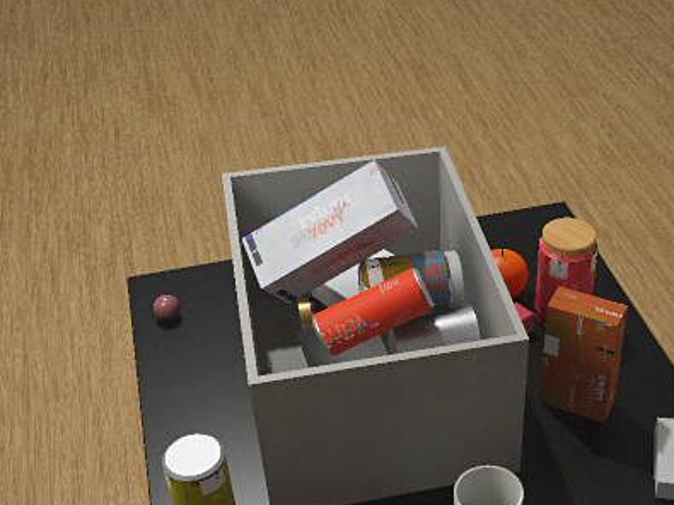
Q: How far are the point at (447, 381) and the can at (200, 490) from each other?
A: 28.9 centimeters
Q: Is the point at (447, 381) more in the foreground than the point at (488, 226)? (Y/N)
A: Y
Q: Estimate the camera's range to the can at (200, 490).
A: 112.8 centimeters
